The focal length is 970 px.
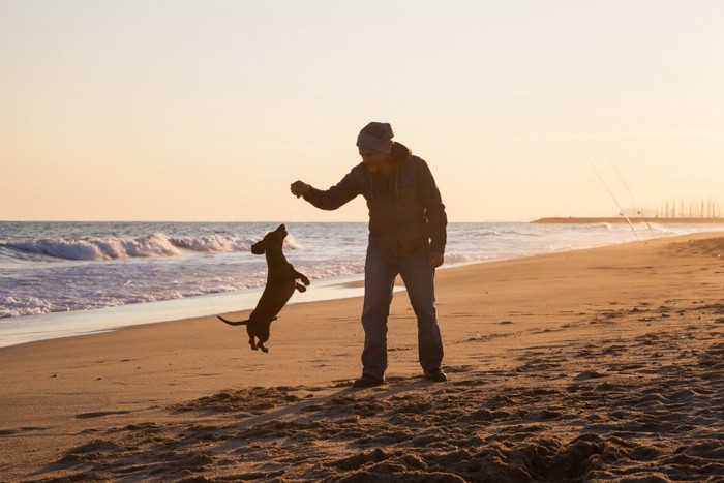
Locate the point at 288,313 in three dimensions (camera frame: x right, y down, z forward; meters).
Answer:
(-0.95, 0.93, 12.47)

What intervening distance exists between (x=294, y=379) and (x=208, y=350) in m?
2.18

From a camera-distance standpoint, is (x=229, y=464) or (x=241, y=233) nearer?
(x=229, y=464)

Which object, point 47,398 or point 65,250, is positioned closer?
point 47,398

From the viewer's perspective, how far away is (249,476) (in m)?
4.13

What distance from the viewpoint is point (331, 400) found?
594cm

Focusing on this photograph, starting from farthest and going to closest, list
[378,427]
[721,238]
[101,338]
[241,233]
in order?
[241,233] > [721,238] > [101,338] > [378,427]

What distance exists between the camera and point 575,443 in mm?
4148

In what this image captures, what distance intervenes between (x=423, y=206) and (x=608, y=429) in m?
2.74

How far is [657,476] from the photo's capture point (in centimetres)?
362

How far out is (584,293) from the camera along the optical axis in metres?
14.3

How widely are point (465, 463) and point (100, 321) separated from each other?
31.0 ft

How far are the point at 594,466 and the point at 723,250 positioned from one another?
24024 mm

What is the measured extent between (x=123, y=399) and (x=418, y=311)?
2160mm

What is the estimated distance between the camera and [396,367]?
762cm

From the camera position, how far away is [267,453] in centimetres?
456

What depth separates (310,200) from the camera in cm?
682

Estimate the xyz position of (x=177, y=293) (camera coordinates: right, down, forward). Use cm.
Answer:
(-323, 90, 1698)

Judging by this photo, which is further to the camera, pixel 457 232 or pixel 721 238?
pixel 457 232

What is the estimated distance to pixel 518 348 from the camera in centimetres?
826

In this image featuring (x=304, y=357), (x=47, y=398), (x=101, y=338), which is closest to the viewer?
(x=47, y=398)

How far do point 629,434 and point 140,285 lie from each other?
14.6 m

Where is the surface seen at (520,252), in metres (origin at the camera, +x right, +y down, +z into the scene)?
(5.63, 0.40, 34.44)
